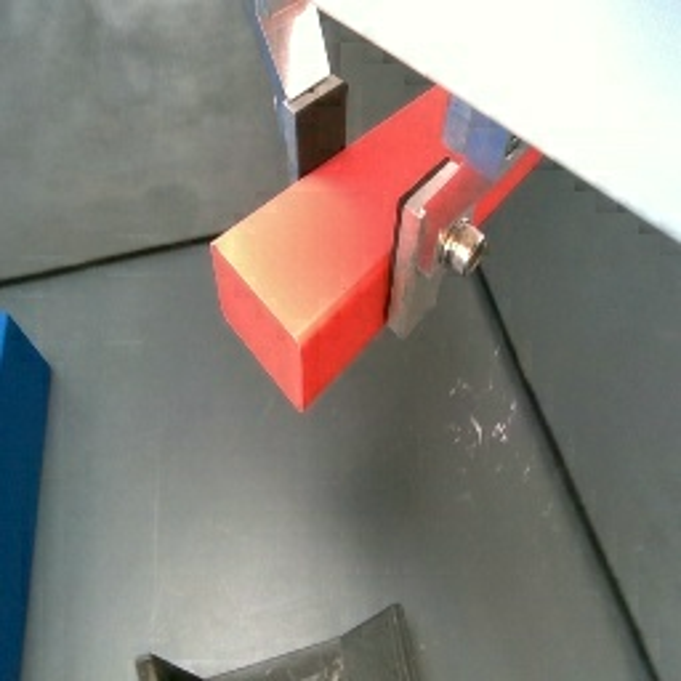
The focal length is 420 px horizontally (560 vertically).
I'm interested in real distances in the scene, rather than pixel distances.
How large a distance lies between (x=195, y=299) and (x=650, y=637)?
32.7 centimetres

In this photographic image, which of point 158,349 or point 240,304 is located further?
point 158,349

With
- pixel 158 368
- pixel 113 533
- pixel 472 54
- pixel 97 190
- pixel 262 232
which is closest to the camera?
pixel 472 54

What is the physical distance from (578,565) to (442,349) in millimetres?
129

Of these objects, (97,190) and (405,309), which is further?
(97,190)

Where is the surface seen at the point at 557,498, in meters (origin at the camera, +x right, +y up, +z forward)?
(0.137, -0.071, 0.251)

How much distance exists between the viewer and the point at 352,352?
0.438 ft

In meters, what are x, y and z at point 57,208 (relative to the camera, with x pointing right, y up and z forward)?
(-0.226, 0.083, 0.338)

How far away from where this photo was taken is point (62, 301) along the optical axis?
1.108 feet

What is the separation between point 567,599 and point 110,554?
262 millimetres

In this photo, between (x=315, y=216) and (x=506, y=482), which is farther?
(x=506, y=482)

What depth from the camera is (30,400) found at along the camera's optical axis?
0.274 meters

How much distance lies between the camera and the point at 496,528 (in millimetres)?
244

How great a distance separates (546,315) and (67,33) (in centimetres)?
38.8

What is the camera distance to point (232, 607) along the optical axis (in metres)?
0.230

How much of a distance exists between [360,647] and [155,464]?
15.5cm

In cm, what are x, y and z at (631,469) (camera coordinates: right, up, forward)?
(16.4, -5.2, 22.5)

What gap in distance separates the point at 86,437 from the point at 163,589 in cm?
10.2

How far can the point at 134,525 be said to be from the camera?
9.94 inches

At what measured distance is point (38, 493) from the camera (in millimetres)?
263

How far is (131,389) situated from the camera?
0.297m

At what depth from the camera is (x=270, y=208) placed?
0.431 feet

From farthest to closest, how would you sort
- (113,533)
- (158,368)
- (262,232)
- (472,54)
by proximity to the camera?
(158,368), (113,533), (262,232), (472,54)
